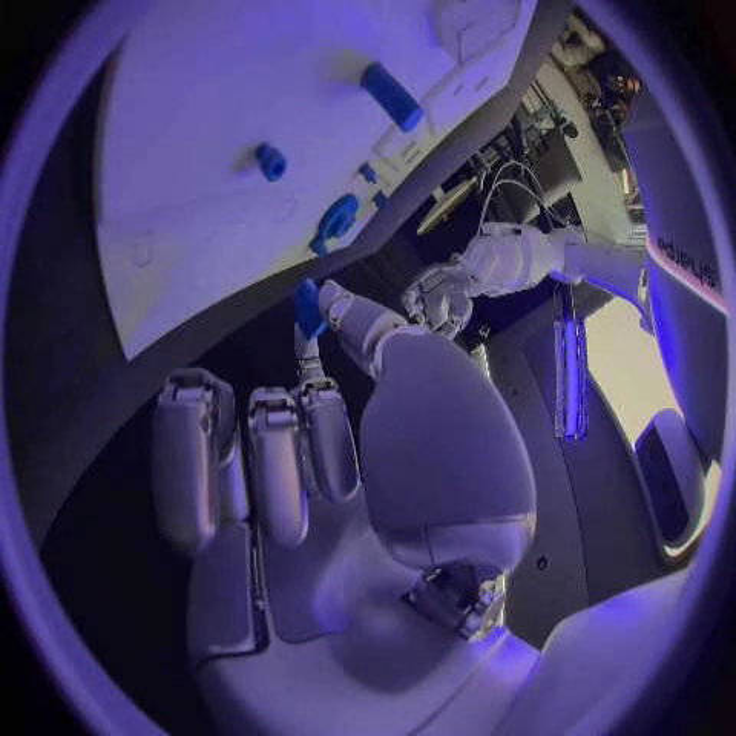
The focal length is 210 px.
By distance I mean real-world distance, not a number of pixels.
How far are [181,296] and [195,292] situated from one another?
14 mm

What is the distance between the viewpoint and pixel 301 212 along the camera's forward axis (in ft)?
0.58

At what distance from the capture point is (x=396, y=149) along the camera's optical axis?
178mm

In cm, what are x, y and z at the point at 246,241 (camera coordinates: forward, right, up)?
(14.4, -9.6, 8.4)

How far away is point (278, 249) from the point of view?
198 mm

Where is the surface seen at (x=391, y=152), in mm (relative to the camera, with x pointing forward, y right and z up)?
(179, 32, 189)

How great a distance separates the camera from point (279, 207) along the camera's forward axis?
0.475ft

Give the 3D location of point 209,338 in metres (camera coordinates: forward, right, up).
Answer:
(0.223, -0.197, 0.031)

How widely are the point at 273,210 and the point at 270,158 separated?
7.7cm

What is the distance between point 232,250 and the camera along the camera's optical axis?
13.7 centimetres

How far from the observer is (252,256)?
0.17 metres

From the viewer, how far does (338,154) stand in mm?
137

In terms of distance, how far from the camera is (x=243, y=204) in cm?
11.0

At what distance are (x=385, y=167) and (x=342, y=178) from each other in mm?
82

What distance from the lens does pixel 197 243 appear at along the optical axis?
99 millimetres
